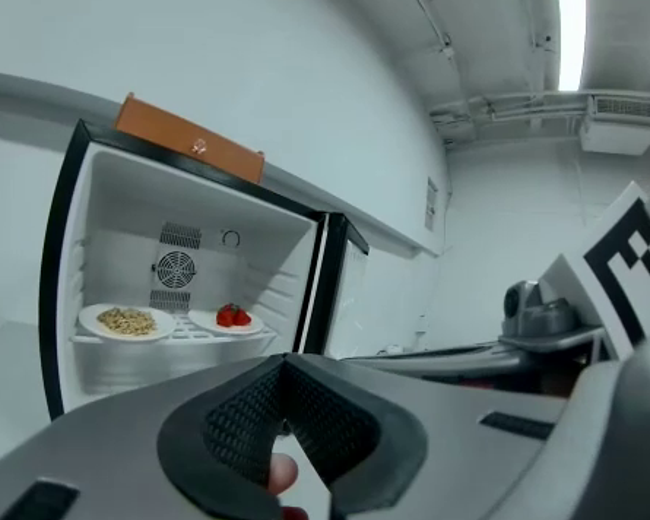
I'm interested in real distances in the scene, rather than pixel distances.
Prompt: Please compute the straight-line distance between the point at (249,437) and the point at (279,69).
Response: about 114.2 cm

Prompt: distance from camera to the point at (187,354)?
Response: about 44.3 cm

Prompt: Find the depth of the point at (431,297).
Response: about 294.2 cm

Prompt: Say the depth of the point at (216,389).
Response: about 6.5 cm

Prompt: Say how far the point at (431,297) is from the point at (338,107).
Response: about 267.0 cm

